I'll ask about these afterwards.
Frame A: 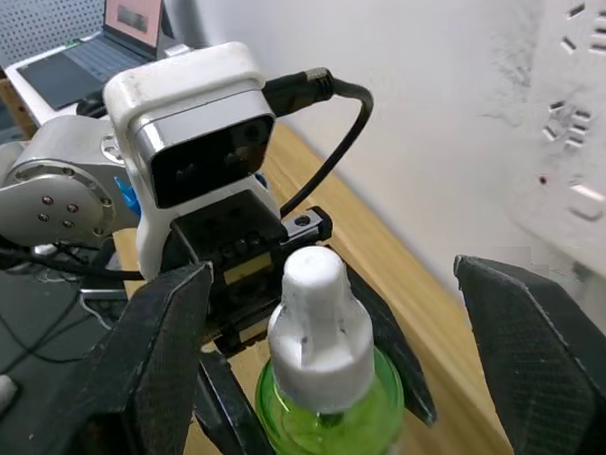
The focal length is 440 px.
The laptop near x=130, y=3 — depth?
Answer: approximately 32.4 inches
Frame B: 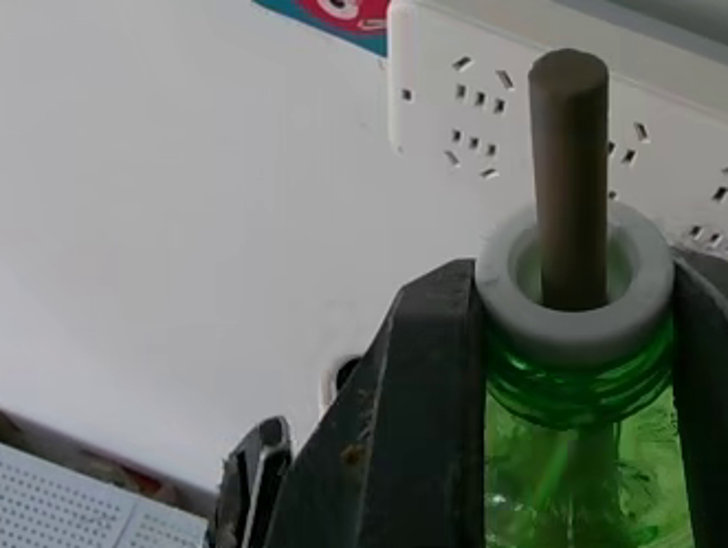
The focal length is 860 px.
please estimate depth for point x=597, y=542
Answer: approximately 4.0 inches
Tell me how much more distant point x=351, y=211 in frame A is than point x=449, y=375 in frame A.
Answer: approximately 5.8 inches
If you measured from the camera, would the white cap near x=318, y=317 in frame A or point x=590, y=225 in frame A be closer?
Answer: the white cap near x=318, y=317 in frame A
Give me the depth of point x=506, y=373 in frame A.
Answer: approximately 3.1 inches
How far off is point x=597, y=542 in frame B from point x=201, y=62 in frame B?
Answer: approximately 11.5 inches
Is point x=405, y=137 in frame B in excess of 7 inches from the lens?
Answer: yes
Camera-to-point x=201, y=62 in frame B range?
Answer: approximately 13.9 inches
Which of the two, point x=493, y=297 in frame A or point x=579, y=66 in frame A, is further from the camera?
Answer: point x=579, y=66 in frame A
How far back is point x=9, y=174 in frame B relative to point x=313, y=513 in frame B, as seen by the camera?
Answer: approximately 18.6 inches
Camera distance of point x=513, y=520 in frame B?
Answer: approximately 4.0 inches
